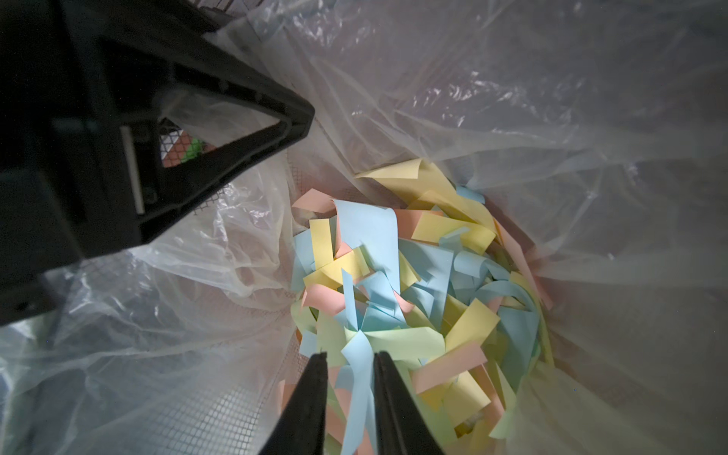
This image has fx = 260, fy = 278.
**Question:** What distance along the pointing axis separates the jaws from the pale yellow sticky note @ x=479, y=319 in mm? Roughly is fine. Digits only.
**Answer:** 43

**Question:** How far do the fingertips need to slide left or right to match up with the pale yellow sticky note @ x=479, y=319 in mm? Roughly is fine.
**Answer:** 70 to the right

**Question:** Along the viewing direction, how far away is the pink note @ x=463, y=357 in mm? Roughly is fine. Digits only.
**Answer:** 137

**Question:** How far across, left or right, is the pink note @ x=463, y=357 from the jaws in mm? Roughly is fine.
**Answer:** 59 to the right

